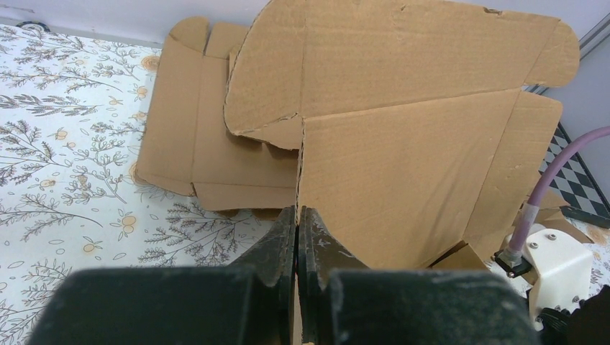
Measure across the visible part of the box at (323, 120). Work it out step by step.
True size ≈ 46.2 cm
Endpoints: (154, 94), (543, 155)
Apparent size = √((543 - 154)² + (155 - 94)²) = 394 px
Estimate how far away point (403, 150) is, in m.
0.21
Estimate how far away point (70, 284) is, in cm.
3.2
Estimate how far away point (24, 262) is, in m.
0.28
